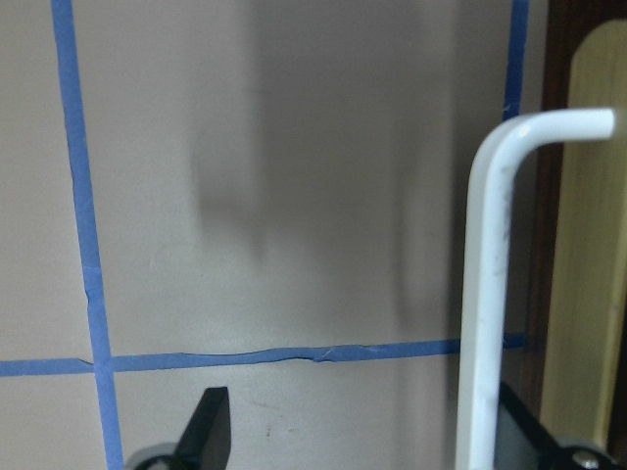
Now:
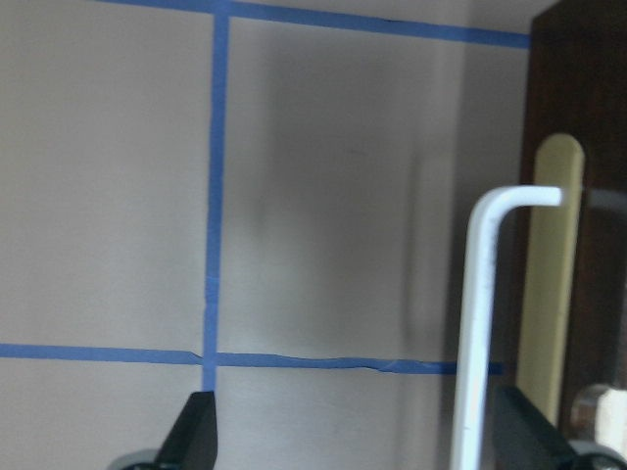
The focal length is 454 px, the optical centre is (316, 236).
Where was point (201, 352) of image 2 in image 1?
[90, 358]
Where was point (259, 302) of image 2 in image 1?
[155, 292]
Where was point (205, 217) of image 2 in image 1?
[70, 192]
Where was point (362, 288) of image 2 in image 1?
[284, 265]
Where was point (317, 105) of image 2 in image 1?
[199, 33]
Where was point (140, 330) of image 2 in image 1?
[11, 338]
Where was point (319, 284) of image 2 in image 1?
[229, 264]
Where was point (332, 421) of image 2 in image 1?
[264, 424]
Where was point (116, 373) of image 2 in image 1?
out of view
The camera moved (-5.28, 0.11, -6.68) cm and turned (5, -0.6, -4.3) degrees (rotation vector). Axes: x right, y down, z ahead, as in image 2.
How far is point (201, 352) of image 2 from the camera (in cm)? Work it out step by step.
Same point in image 1: (90, 358)
Lens distortion: small
With the camera's turn undone = (90, 358) rotated by (-5, 0.6, 4.3) degrees = (80, 383)
Shift in x = 80 - 201 = -121 px
Pixels from centre = 80 - 316 = -236 px
Depth = (focal length · move right - pixels from centre · move ahead) / shift = (454 · (-5.28) - (-236) · (-6.68)) / (-121) = (-2397.12 - 1576.48) / (-121) = -3973.6 / (-121) = 32.8 cm
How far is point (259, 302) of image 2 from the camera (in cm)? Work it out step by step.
Same point in image 1: (155, 292)
Lens distortion: small
With the camera's turn undone = (155, 292) rotated by (-5, 0.6, 4.3) degrees = (153, 320)
Shift in x = 153 - 259 = -106 px
Pixels from centre = 153 - 316 = -163 px
Depth = (focal length · move right - pixels from centre · move ahead) / shift = (454 · (-5.28) - (-163) · (-6.68)) / (-106) = (-2397.12 - 1088.84) / (-106) = -3485.96 / (-106) = 32.9 cm
